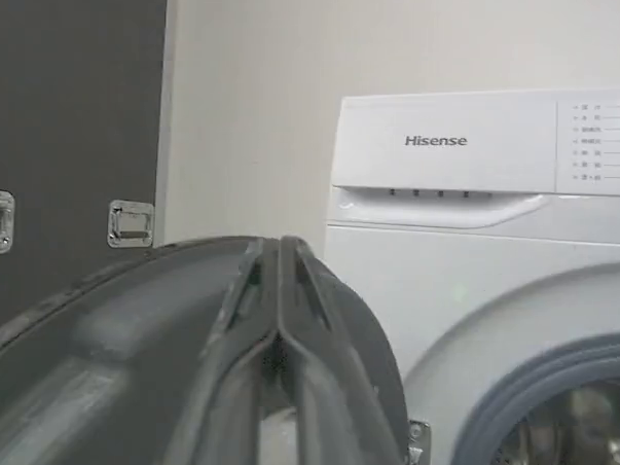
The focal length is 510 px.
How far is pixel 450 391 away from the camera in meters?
0.47

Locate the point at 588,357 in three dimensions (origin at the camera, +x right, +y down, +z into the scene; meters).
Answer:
(0.235, 0.106, 0.435)

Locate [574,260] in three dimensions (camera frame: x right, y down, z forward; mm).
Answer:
(216, 23, 423)

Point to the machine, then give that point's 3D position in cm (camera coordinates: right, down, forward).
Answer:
(504, 171), at (16.8, -5.3, 44.4)

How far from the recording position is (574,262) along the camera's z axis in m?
0.42

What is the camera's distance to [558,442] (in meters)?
0.47

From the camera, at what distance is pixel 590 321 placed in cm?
43.3

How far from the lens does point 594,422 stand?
464 millimetres

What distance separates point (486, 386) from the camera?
1.509ft

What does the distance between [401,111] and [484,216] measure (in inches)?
4.89

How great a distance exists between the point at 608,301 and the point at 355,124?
0.879 ft

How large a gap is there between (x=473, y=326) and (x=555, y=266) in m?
0.09

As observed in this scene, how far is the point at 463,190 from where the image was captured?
1.480 ft

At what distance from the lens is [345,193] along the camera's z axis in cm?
48.9

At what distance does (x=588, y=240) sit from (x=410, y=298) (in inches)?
6.02
